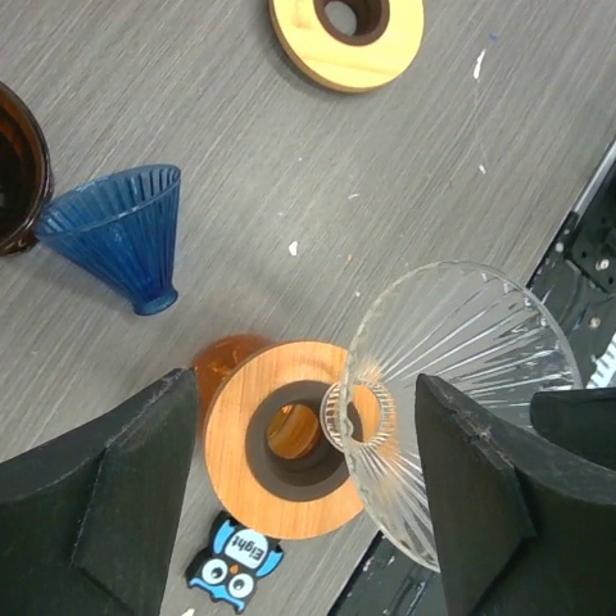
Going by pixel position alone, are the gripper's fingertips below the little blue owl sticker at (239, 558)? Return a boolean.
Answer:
False
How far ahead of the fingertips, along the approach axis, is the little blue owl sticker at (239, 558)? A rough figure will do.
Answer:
Approximately 4 centimeters
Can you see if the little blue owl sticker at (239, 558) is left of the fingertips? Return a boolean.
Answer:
True
